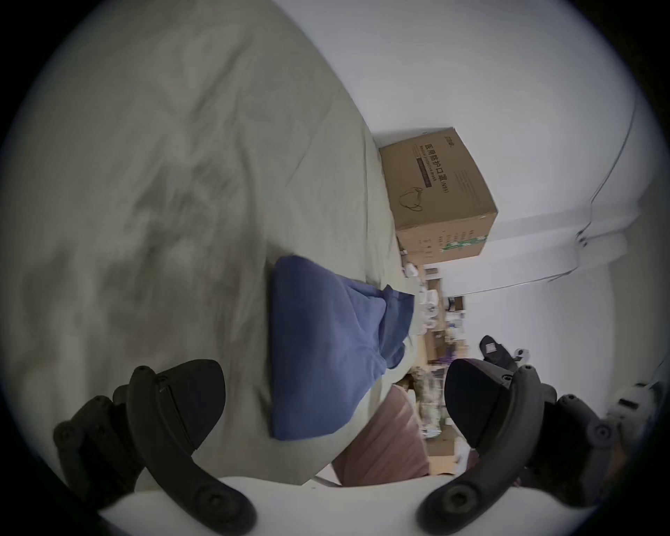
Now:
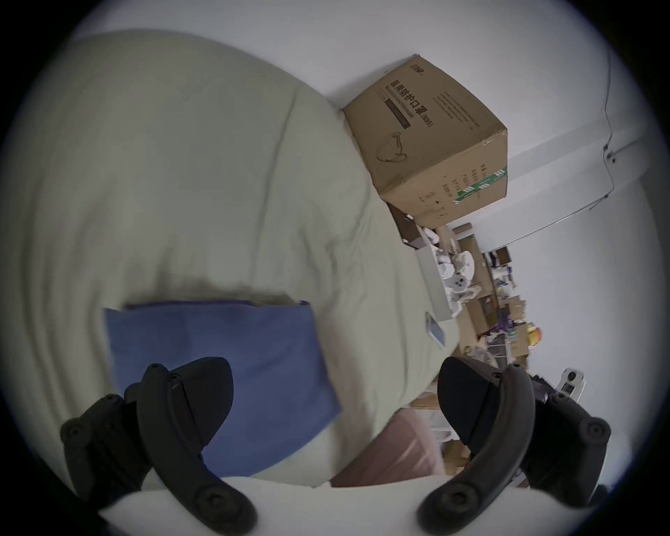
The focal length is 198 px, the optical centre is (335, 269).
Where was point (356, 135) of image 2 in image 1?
[386, 176]
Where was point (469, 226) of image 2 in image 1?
[436, 271]
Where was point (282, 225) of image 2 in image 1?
[371, 236]
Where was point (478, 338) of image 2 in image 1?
[428, 364]
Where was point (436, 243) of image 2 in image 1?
[416, 276]
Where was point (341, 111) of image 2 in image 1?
[378, 151]
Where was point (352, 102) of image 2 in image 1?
[389, 146]
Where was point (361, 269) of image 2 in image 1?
[390, 278]
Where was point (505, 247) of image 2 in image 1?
[461, 297]
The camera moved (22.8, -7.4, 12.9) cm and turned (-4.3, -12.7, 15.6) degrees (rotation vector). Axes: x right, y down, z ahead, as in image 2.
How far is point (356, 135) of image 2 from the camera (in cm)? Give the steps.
Same point in image 1: (386, 176)
Lens distortion: too large to triangulate
Depth by eye ≈ 72.7 cm
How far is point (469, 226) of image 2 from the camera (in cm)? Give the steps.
Same point in image 1: (436, 271)
Lens distortion: too large to triangulate
Depth by eye ≈ 214.1 cm
